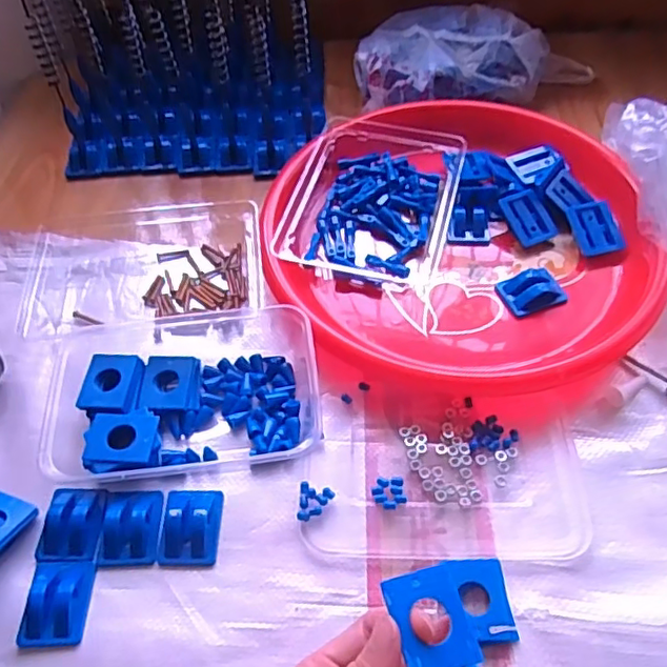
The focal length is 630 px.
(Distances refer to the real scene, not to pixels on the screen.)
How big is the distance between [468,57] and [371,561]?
0.478 m

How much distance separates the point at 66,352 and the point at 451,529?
0.296 metres

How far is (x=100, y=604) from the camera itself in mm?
349

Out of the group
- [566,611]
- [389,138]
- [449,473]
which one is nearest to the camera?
[566,611]

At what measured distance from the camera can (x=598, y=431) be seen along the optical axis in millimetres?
404

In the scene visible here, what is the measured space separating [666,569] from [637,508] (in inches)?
1.42

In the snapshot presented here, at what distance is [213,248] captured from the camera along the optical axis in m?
0.516

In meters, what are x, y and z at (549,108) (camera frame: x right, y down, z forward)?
(0.216, -0.225, 0.626)

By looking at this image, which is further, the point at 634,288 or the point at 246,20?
the point at 246,20

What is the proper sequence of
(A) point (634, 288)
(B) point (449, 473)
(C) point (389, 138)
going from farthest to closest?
(C) point (389, 138), (A) point (634, 288), (B) point (449, 473)

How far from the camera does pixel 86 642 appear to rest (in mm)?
337

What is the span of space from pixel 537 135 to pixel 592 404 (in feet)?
0.844

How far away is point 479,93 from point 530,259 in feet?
0.640

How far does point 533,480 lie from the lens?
383 millimetres

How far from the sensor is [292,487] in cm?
38.8

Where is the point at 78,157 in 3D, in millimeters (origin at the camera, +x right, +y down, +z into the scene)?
(-238, -165, 584)

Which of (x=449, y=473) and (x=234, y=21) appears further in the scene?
(x=234, y=21)

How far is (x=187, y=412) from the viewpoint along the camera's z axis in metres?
0.414

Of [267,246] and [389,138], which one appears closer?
[267,246]

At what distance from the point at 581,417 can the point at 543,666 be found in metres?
0.153

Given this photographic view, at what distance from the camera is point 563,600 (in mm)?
342

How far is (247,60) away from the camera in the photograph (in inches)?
22.73

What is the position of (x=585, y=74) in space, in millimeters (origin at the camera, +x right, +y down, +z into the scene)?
(256, -264, 637)
